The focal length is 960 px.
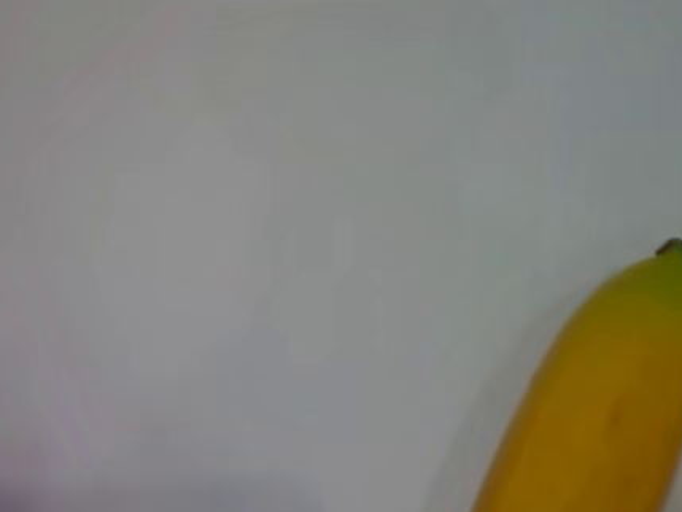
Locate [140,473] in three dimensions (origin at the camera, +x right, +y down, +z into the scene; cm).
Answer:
(-5.4, 5.8, 26.1)

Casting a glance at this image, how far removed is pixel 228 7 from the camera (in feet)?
1.151

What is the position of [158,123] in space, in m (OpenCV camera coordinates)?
(-0.062, -0.045, 0.326)

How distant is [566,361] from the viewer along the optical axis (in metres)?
0.231

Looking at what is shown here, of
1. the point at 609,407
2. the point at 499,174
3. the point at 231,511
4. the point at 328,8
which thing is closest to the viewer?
the point at 609,407

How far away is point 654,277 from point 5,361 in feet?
0.601

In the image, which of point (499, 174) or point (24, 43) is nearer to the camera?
point (499, 174)

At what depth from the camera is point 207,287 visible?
0.288 metres

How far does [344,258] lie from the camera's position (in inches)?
11.33

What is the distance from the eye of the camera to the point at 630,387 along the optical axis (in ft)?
0.718

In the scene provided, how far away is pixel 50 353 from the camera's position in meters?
0.283

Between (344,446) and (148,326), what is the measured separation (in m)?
0.070

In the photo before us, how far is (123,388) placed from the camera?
274 millimetres

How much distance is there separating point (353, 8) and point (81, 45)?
0.100 metres

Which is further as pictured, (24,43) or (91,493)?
(24,43)

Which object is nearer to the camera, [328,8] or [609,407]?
[609,407]

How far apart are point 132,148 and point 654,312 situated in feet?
0.583

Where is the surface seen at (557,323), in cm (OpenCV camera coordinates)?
(6.0, 1.9, 26.8)

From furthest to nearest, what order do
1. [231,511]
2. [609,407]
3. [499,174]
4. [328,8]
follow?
[328,8] > [499,174] > [231,511] > [609,407]

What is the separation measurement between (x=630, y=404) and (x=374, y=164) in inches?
4.74

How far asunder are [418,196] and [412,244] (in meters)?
0.017

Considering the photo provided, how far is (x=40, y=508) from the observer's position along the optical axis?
26.0 centimetres

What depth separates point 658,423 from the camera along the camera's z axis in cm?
21.7
